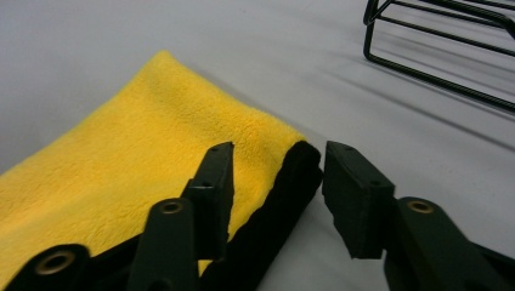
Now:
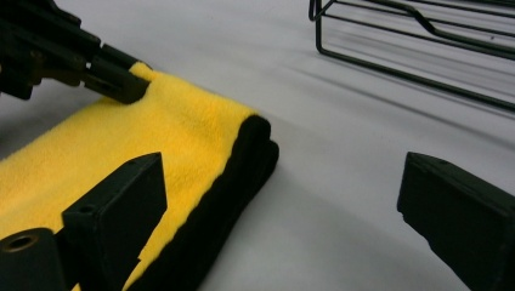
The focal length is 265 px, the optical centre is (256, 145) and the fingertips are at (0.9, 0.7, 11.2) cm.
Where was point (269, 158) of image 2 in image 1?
[309, 196]
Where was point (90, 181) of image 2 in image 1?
[109, 200]
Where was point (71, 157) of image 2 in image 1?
[87, 167]
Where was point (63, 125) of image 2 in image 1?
[79, 129]
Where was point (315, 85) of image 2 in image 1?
[359, 96]
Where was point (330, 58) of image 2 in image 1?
[380, 66]
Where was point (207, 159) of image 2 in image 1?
[243, 185]
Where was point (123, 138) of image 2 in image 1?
[146, 153]
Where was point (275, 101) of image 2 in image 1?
[313, 113]
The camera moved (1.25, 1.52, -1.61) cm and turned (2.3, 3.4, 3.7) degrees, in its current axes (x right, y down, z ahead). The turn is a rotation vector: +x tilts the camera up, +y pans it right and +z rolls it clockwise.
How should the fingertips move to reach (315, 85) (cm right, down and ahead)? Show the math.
In image 1: (359, 96)
Lens distortion: small
With the camera's turn undone = (359, 96) rotated by (-2.3, -3.4, -3.7) degrees = (338, 102)
Disparity in x = 338 - 315 = 23 px
Pixels from centre = 338 - 256 = 82 px
Depth = (focal length * move right - pixels from centre * move ahead) / disparity = (265 * 1.25 - 82 * (-1.61)) / 23 = (331.25 - (-132.02)) / 23 = 463.27 / 23 = 20.1 cm
Right of the camera = (x - centre x) * depth / focal length = (315 - 256) * 20.1 / 265 = 4.5 cm
Down from the camera = (y - centre y) * depth / focal length = (85 - 145) * 20.1 / 265 = -4.6 cm
From the fingertips = (right, down, depth) - fingertips = (4.5, -4.6, 20.1) - (0.9, 0.7, 11.2) = (3.6, -5.3, 8.9) cm
Would closing now pinch that exact spot? no
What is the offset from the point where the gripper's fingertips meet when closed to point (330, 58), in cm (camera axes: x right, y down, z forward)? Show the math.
In image 1: (380, 66)
Lens distortion: small
With the camera's turn undone = (380, 66) rotated by (-2.3, -3.4, -3.7) degrees = (355, 72)
Disparity in x = 355 - 330 = 25 px
Pixels from centre = 355 - 256 = 99 px
Depth = (focal length * move right - pixels from centre * move ahead) / disparity = (265 * 1.25 - 99 * (-1.61)) / 25 = (331.25 - (-159.39)) / 25 = 490.64 / 25 = 19.6 cm
Right of the camera = (x - centre x) * depth / focal length = (330 - 256) * 19.6 / 265 = 5.5 cm
Down from the camera = (y - centre y) * depth / focal length = (58 - 145) * 19.6 / 265 = -6.4 cm
From the fingertips = (right, down, depth) - fingertips = (5.5, -6.4, 19.6) - (0.9, 0.7, 11.2) = (4.6, -7.1, 8.4) cm
Would closing now pinch that exact spot? no
